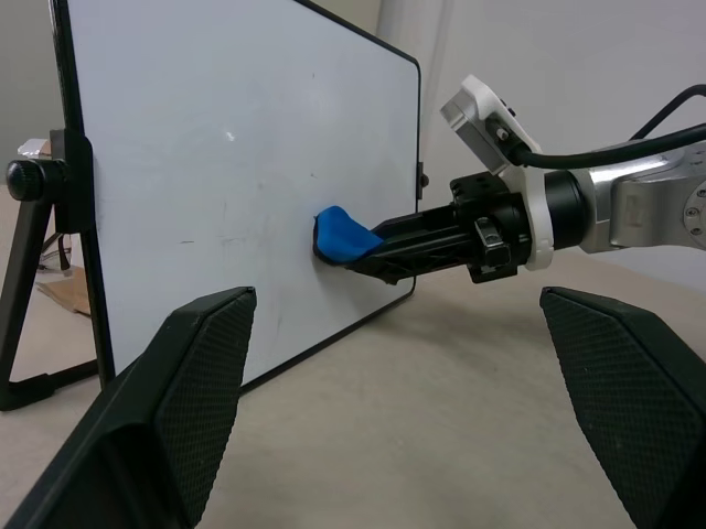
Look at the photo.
<question>What's the straight distance from the surface at (239,55) over to the surface at (406,475)?
Options: 881 millimetres | 193 millimetres | 90 millimetres | 413 millimetres</question>
<answer>193 millimetres</answer>
<question>Does the surface at (28,206) or the surface at (239,55) sit farther from the camera?
Options: the surface at (28,206) | the surface at (239,55)</question>
<answer>the surface at (239,55)</answer>
<question>At what distance from the camera does the surface at (429,478) appear?
Options: 720 millimetres | 359 millimetres | 179 millimetres | 1444 millimetres</question>
<answer>179 millimetres</answer>
<question>How far away does the surface at (406,475) sit from the point where this was shot?
Options: 179 millimetres | 287 millimetres | 112 millimetres</question>
<answer>179 millimetres</answer>
<question>Checking: how far is the surface at (67,38) from the surface at (138,123)?
Options: 15 millimetres | 31 millimetres | 62 millimetres</question>
<answer>31 millimetres</answer>
<question>Quick one: depth of the surface at (67,38)?
Options: 261 millimetres | 133 millimetres</question>
<answer>133 millimetres</answer>
<question>please estimate depth for the surface at (138,123)
Options: 321 millimetres | 72 millimetres | 152 millimetres</question>
<answer>152 millimetres</answer>
<question>How far is the surface at (345,298) from me, looking through this camera?
Options: 905 millimetres | 273 millimetres | 497 millimetres | 150 millimetres</question>
<answer>273 millimetres</answer>
